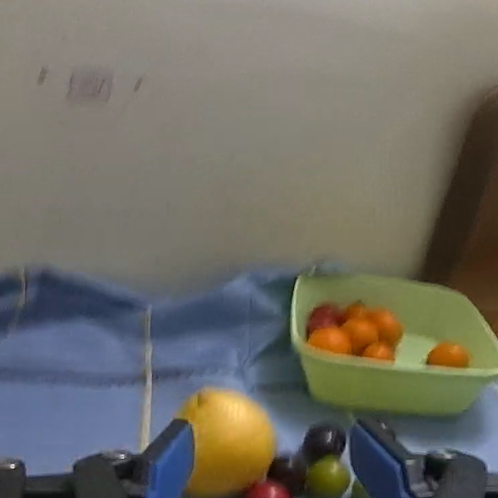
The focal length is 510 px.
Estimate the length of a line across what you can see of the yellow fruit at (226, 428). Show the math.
Actual size ≈ 6.5 cm
Endpoints: (221, 388), (235, 497)
Apparent size = √((235 - 221)² + (497 - 388)²) = 110 px
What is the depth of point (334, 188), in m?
0.457
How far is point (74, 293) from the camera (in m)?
0.418
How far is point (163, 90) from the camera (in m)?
0.364
